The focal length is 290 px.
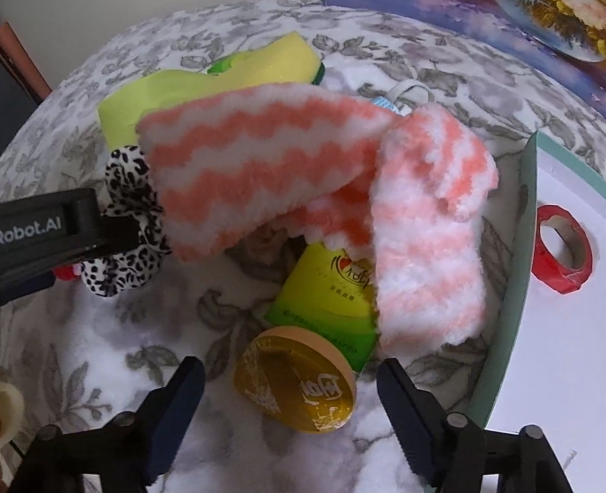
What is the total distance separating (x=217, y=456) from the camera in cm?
11.1

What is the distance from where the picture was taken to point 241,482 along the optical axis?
0.341 ft

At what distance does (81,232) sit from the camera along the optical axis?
0.073 metres

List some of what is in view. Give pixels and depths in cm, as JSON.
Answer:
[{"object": "striped cloth", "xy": [310, 171], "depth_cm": 8.8}, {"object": "gold-lidded tub", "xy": [296, 380], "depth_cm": 9.6}]

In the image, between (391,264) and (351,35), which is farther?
(351,35)

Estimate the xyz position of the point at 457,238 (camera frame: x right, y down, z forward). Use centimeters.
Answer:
(6.9, -0.5, 11.7)

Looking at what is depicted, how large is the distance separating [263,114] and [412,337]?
0.328 ft

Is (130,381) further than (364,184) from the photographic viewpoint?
Yes

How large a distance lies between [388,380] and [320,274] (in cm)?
5.1

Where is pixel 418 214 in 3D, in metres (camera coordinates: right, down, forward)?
(0.043, -0.013, 0.103)

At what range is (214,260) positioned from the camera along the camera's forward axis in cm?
15.6

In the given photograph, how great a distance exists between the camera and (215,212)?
78mm

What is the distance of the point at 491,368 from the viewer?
0.104m

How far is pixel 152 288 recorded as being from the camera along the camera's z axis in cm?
15.3

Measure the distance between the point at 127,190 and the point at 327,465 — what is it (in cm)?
17.2

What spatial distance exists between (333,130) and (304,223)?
4.8cm

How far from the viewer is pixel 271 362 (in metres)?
0.099

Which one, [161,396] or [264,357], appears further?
[264,357]
